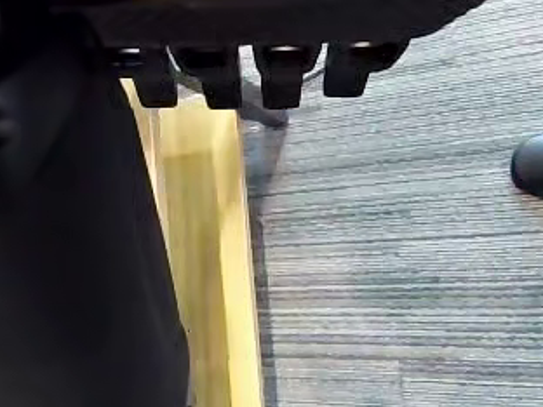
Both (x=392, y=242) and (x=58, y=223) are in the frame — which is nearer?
(x=58, y=223)

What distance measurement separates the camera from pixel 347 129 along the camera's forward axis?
581 millimetres

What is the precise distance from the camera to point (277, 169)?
0.60 m

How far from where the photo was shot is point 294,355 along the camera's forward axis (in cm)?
59.5

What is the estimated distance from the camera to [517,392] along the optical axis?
535 mm

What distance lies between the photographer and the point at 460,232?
1.802 feet

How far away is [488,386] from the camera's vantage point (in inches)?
21.32

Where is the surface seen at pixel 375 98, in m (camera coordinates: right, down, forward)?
(0.112, -0.115, 0.572)

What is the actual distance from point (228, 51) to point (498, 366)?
1.752 feet

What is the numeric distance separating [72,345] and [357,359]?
557 millimetres

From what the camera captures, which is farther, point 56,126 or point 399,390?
point 399,390

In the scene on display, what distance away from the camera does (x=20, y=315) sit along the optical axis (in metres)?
0.05

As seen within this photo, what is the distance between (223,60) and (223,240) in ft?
1.39

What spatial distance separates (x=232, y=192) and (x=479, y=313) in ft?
0.89

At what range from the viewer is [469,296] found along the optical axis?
54.7 cm

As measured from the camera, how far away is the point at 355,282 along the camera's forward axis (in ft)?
1.90

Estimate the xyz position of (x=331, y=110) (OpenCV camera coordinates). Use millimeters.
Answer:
(66, -104, 585)

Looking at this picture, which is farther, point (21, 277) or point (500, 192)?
point (500, 192)

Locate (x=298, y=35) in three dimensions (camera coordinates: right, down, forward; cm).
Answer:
(0.4, -2.2, 6.9)

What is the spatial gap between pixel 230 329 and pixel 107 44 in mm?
466

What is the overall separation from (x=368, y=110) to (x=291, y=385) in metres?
0.32
